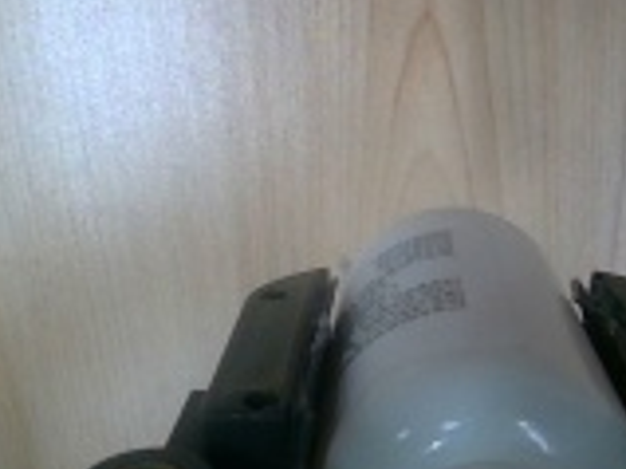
Prompt: Looking at this photo, what's the depth of the white plastic bottle @ column 466, row 427 in cm? Leave out the unit.
Response: 7.2

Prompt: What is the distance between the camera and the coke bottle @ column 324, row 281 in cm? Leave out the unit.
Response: not in view

